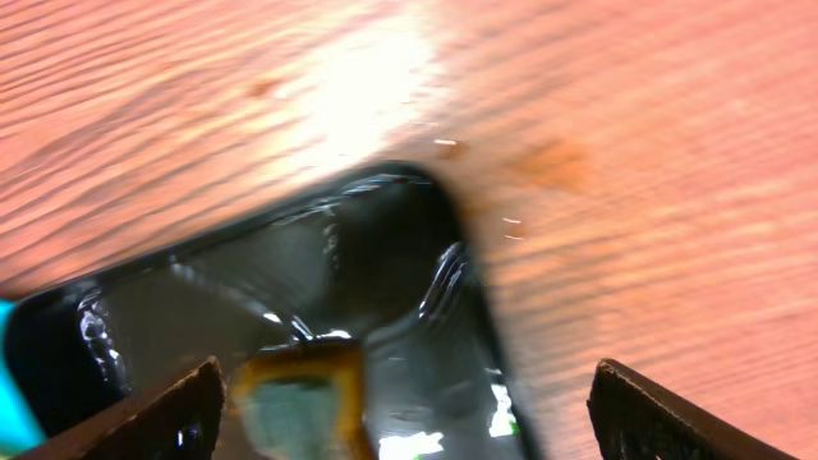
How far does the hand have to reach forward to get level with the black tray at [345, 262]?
3.6 in.

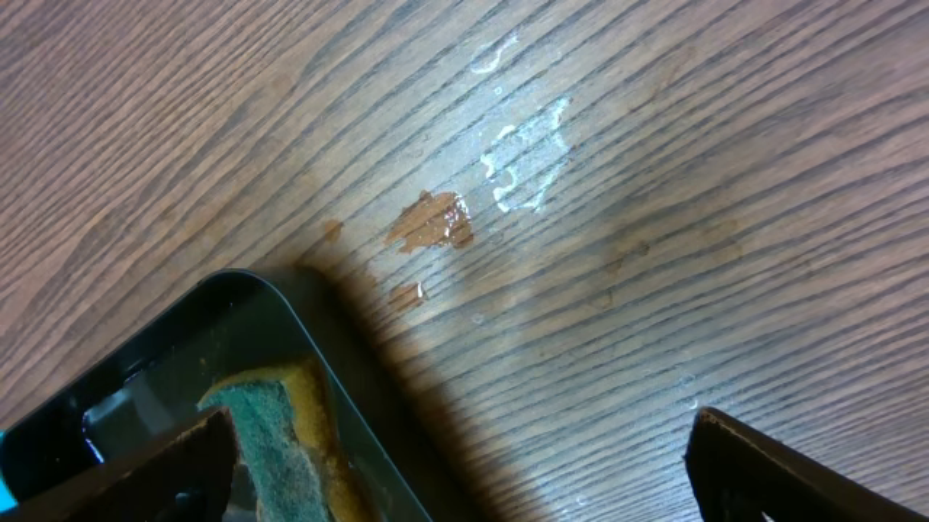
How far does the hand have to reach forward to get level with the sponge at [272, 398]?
3.1 in.

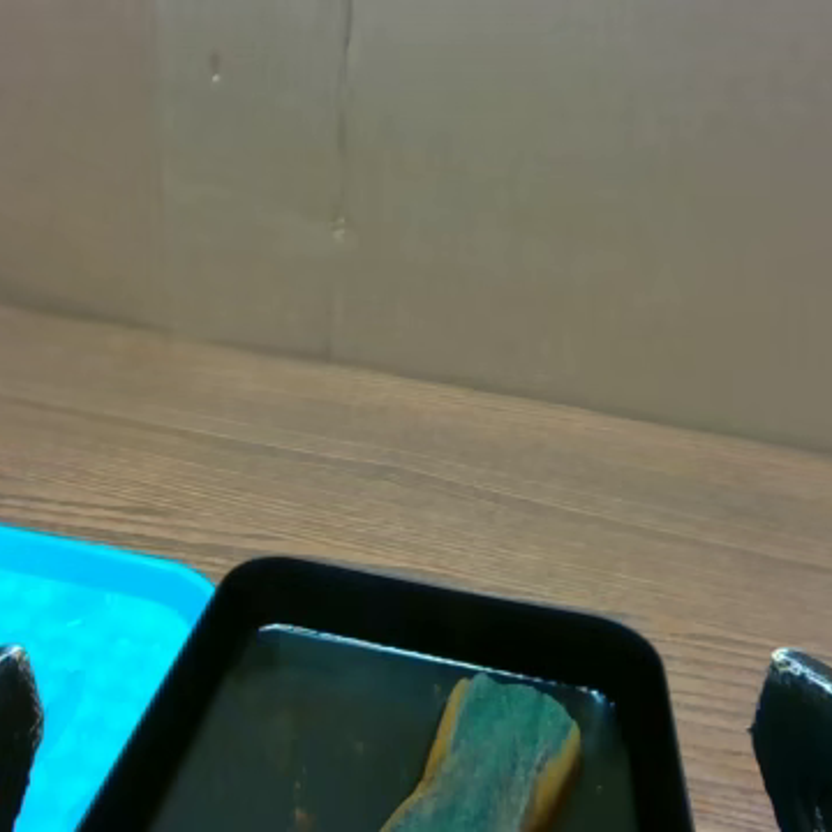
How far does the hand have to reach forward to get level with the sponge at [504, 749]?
4.9 in.

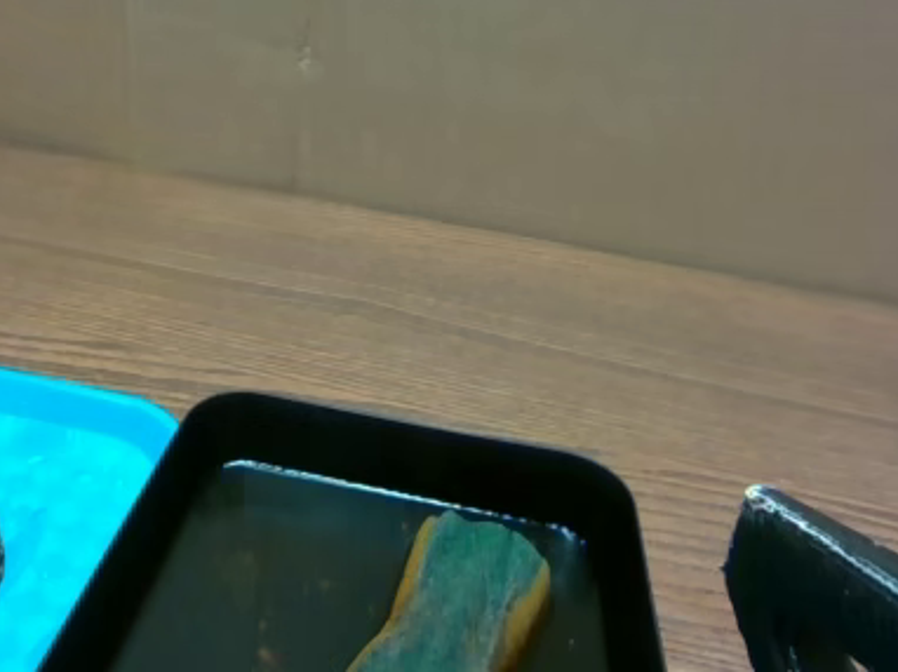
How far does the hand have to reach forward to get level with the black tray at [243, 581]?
5.6 in.

